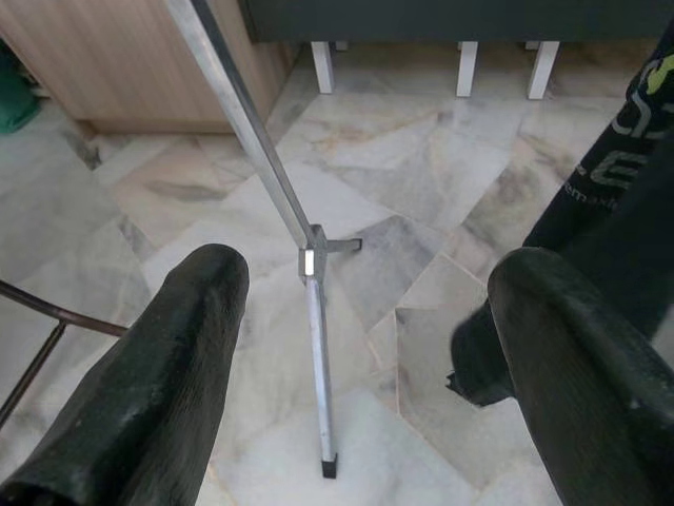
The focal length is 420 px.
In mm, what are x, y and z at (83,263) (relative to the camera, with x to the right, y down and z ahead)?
(-599, 14, 984)

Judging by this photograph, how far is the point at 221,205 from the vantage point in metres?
1.04

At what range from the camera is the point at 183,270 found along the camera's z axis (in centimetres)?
8.7

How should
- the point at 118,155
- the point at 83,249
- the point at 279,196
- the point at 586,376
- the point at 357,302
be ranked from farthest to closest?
the point at 118,155 → the point at 83,249 → the point at 357,302 → the point at 279,196 → the point at 586,376

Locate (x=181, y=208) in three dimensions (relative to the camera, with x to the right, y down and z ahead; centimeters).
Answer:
(-39.1, -12.2, 105.3)

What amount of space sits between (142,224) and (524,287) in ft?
3.56

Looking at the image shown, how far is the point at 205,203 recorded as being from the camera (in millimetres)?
1051

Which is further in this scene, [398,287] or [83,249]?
[83,249]

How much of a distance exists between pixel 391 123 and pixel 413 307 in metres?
0.55

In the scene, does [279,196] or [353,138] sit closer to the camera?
[279,196]

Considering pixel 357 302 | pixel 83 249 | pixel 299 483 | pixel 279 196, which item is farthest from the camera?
pixel 83 249

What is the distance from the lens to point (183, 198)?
1072mm

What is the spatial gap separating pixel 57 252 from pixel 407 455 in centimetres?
92.6

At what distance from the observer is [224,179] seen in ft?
3.59

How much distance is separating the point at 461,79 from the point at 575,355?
1.19m

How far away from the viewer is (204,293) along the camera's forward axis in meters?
0.08

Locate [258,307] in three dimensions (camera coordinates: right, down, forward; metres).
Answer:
(-0.162, 0.105, 0.870)

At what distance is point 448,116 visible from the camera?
1.12 meters

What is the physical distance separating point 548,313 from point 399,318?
0.76 metres

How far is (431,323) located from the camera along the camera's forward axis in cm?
81.0

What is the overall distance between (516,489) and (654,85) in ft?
1.96

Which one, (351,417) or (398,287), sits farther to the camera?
(398,287)

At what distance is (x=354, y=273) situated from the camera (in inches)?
35.13
